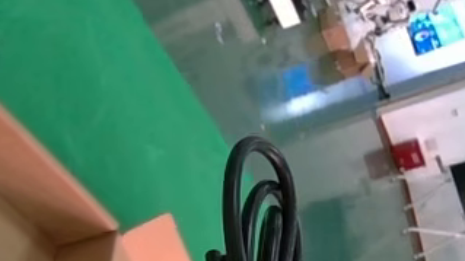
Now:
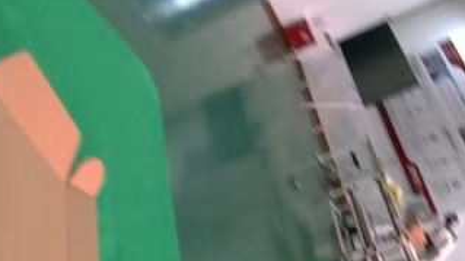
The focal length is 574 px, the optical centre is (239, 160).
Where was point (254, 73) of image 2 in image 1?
[358, 188]
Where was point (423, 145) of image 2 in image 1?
out of view
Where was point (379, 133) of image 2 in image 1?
out of view
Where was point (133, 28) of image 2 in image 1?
[247, 134]
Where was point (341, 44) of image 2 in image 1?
[453, 170]
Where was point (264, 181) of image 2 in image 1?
out of view
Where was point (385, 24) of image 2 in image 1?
out of view
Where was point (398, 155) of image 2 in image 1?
out of view
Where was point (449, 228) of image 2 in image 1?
out of view
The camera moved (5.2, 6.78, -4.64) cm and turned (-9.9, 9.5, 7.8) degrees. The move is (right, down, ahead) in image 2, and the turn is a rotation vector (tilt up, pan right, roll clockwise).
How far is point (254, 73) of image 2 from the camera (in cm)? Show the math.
In image 1: (358, 188)
Lens distortion: small
With the camera's turn undone = (358, 188) rotated by (9.9, -9.5, -7.8) degrees = (258, 79)
Parallax in y = 79 - 73 = 6 px, too small to triangulate
Estimated depth: about 520.6 cm
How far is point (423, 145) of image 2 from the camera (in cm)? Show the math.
In image 1: out of view, so can't triangulate
Estimated depth: about 554.6 cm
